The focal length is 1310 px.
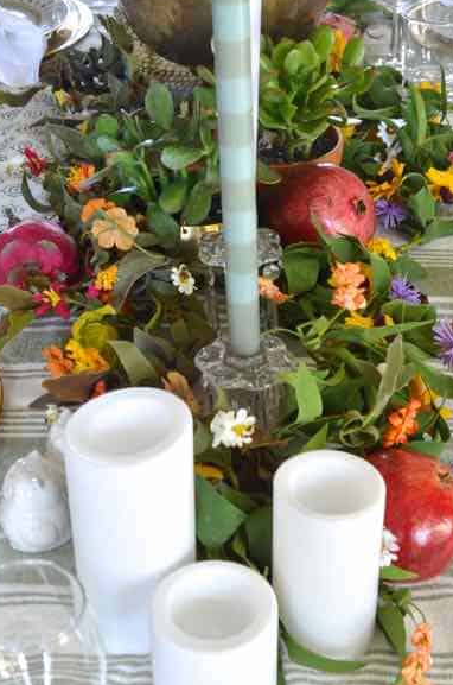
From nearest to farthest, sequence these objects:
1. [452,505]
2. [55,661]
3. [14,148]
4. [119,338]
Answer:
[55,661]
[452,505]
[119,338]
[14,148]

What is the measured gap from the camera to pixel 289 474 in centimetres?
74

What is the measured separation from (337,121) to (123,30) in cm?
31

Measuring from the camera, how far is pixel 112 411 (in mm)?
762

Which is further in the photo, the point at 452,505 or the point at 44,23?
the point at 44,23

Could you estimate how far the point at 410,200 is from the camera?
1195 mm

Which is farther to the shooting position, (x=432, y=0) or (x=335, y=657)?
(x=432, y=0)

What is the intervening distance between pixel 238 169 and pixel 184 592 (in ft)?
0.79

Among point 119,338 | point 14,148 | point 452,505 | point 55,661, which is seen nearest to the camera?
point 55,661

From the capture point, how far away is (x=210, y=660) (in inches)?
26.9

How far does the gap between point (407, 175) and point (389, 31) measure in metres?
0.46

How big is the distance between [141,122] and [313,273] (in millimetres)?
252

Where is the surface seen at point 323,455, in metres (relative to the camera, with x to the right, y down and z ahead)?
(0.06, 0.07, 0.76)

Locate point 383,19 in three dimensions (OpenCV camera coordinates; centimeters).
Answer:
(19, -38, 165)

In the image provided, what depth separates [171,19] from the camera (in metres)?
1.22

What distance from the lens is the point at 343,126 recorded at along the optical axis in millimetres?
1166

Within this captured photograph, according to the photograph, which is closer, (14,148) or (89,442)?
(89,442)

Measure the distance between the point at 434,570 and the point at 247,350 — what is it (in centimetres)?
18

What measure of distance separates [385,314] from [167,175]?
8.6 inches

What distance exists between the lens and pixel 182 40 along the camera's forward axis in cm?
123

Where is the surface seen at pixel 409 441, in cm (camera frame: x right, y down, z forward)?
(12, 7, 87)

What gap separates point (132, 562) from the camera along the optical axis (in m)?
0.75

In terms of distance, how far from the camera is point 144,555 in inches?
29.2
